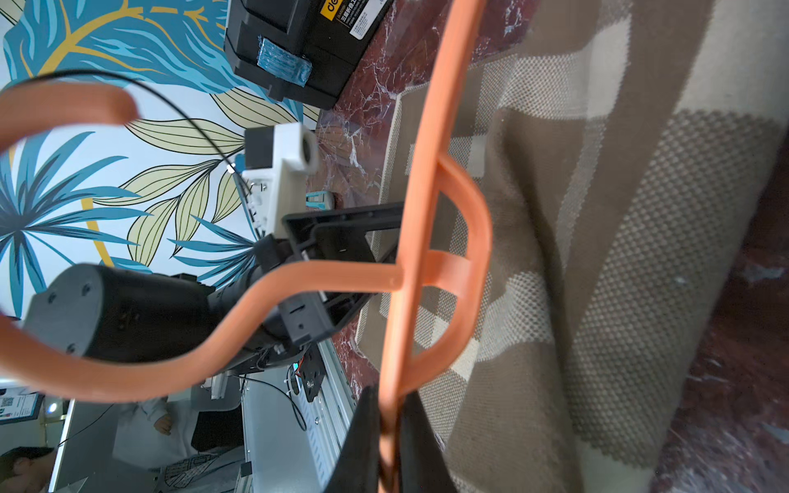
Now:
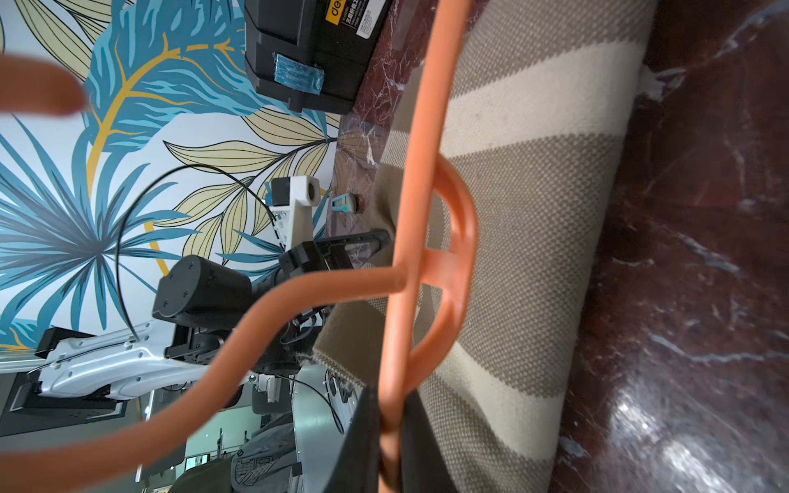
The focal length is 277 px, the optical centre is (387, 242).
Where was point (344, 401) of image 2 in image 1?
[310, 400]
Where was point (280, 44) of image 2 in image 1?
[268, 29]
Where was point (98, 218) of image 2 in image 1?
[20, 189]
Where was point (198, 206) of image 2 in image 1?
[151, 186]
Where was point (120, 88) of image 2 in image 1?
[62, 40]
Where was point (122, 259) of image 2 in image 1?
[49, 238]
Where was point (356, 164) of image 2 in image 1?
[337, 163]
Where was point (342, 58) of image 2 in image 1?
[331, 55]
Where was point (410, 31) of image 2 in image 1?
[407, 43]
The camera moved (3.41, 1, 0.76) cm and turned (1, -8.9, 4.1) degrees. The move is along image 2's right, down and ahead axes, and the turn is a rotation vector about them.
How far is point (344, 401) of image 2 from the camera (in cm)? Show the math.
In image 1: (310, 400)
Lens distortion: small, but non-square pixels can throw off triangulation
Estimated depth ≈ 46.0 cm
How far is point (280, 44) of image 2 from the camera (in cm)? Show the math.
In image 1: (268, 29)
Lens distortion: small, but non-square pixels can throw off triangulation
Estimated depth ≈ 39.9 cm
